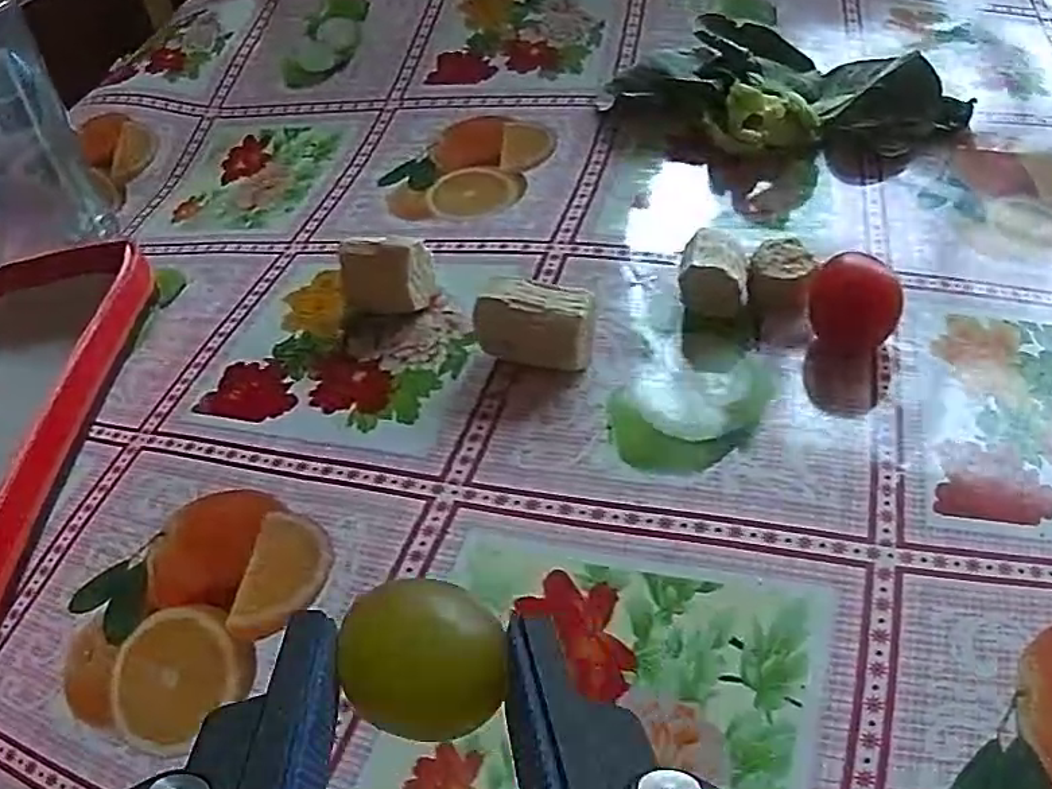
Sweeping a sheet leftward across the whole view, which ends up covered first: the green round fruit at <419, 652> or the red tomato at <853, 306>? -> the red tomato
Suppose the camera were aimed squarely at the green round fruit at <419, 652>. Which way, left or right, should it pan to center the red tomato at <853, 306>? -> right
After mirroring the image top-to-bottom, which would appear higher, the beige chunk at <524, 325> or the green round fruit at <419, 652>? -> the green round fruit
